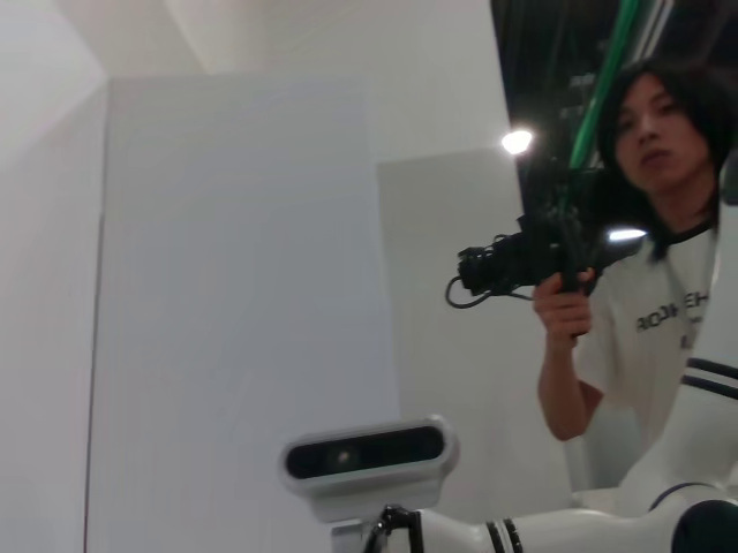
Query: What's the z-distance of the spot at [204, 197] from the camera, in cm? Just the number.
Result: 100.9
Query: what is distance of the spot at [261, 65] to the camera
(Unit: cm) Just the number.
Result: 227.2
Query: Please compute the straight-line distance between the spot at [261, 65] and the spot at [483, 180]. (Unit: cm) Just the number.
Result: 83.0
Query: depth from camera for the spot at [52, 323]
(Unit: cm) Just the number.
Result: 82.8
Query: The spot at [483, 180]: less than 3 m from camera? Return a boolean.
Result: True
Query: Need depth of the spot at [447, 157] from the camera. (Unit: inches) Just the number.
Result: 80.6
